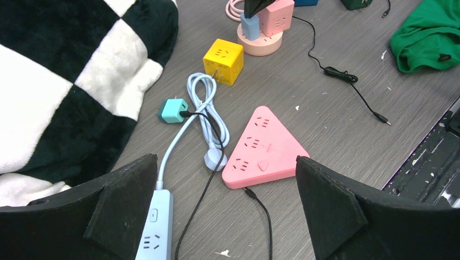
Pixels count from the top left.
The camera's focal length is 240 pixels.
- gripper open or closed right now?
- open
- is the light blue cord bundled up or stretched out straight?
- mostly bundled in loops
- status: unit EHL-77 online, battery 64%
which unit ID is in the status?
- EHL-77
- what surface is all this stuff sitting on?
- grey wood-look floor
- How far are the pincers' tips from the pink triangular power strip seen at (265, 145)? Roughly is fine.
- 23 centimeters.
